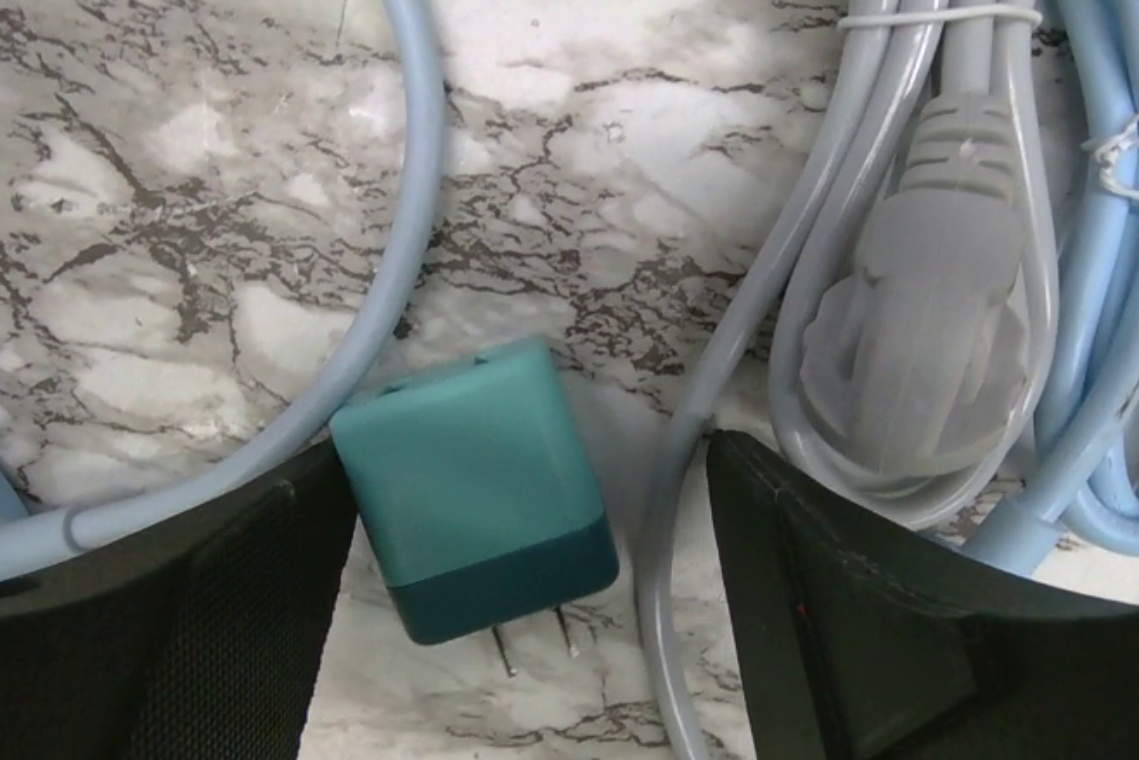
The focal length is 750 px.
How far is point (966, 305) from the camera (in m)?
0.103
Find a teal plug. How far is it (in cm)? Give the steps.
Position in the image: (459, 449)
Endpoints: (432, 370), (521, 616)
Size in pixels = √((521 - 432)² + (616 - 370)²) = 262 px
Real size ≈ 4.6 cm
Depth = focal length · real size / size in pixels = 750 · 4.6 / 262 = 13.2 cm
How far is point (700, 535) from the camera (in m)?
0.160
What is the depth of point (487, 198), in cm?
14.5
